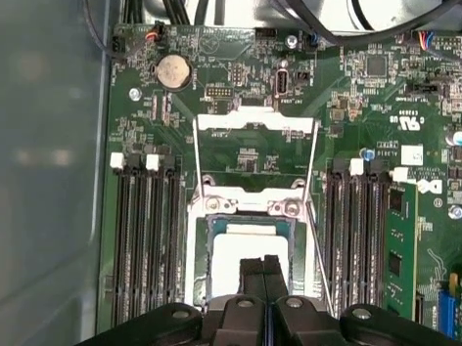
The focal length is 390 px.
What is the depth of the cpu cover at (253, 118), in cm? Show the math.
Real size ≈ 6.9 cm
Endpoints: (198, 117), (312, 121)
Size in pixels = sqrt((312 - 198)^2 + (121 - 117)^2) = 114 px
Distance = focal length * real size / size in pixels = 390 * 6.9 / 114 = 23.6 cm
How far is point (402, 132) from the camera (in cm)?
23.2
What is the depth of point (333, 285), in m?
0.226
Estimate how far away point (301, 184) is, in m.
0.231
